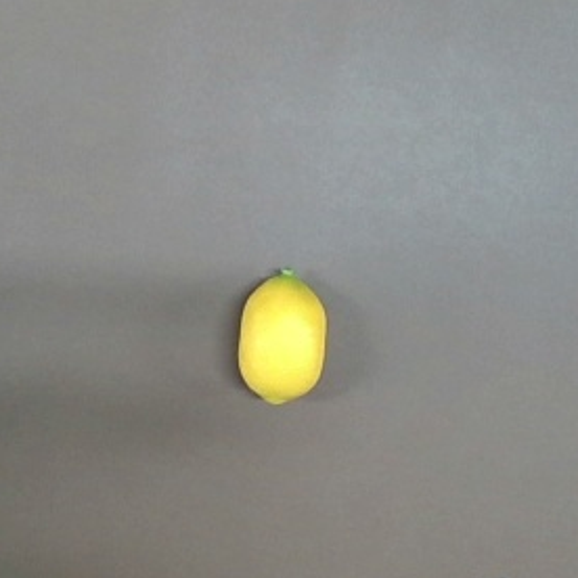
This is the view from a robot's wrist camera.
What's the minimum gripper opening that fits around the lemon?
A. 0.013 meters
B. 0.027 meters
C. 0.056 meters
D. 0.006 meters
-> C.
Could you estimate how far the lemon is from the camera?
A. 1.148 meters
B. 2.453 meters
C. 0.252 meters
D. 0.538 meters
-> D.
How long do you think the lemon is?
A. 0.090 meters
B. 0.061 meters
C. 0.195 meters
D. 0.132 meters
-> A.
